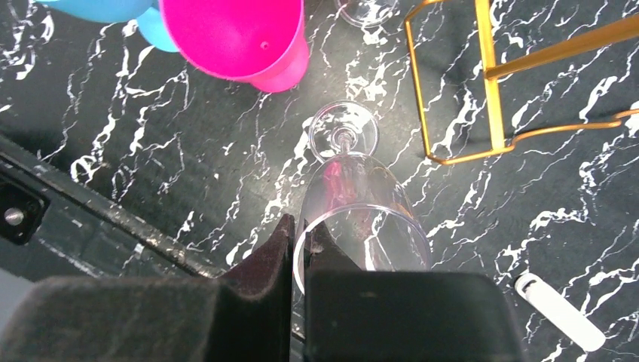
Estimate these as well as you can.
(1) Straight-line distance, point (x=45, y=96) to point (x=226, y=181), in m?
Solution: 0.219
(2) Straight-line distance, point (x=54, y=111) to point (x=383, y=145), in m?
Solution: 0.371
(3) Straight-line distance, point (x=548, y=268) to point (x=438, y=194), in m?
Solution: 0.167
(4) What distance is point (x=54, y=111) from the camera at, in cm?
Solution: 36.2
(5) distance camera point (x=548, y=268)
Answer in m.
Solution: 0.390
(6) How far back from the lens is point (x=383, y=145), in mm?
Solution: 364
